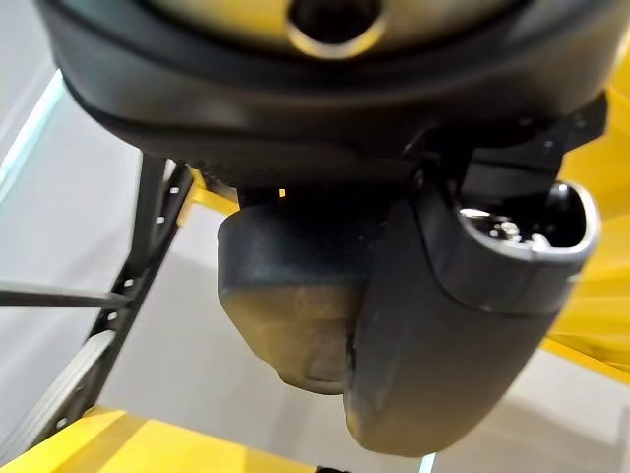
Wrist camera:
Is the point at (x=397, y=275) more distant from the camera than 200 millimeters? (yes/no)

no

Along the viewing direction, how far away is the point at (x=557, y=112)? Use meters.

Its depth is about 0.054 meters.

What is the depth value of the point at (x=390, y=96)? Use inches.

The camera is 2.0 inches from the point at (x=390, y=96).

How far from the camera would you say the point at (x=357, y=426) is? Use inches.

The point at (x=357, y=426) sits about 3.8 inches away.

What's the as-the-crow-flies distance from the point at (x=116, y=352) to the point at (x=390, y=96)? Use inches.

approx 24.8 inches

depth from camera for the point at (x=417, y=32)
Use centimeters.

It's about 4.7 centimeters away.

